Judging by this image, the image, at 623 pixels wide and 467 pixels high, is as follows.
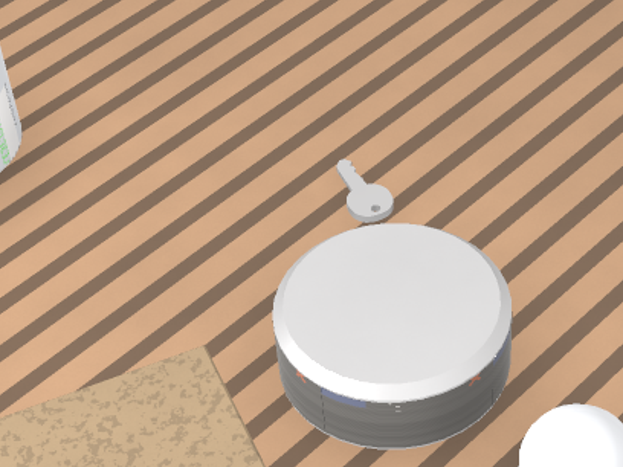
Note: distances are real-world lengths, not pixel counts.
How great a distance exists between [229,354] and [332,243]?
57 millimetres

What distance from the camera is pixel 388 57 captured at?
715 millimetres

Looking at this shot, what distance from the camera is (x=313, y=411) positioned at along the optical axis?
559 millimetres

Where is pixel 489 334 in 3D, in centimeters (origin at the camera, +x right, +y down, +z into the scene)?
(6.1, 3.5, 54.9)

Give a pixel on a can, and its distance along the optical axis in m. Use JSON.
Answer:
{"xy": [393, 334], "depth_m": 0.552}

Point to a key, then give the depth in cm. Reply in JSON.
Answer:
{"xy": [364, 196], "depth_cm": 64.8}

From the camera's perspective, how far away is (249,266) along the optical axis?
0.629m

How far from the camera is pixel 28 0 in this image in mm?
763

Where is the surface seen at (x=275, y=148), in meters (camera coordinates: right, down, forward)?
(-0.015, -0.036, 0.677)

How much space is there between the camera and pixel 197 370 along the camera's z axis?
1.590ft

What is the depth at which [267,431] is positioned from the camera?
571mm

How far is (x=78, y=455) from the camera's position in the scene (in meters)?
0.465

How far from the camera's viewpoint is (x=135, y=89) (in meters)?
0.711
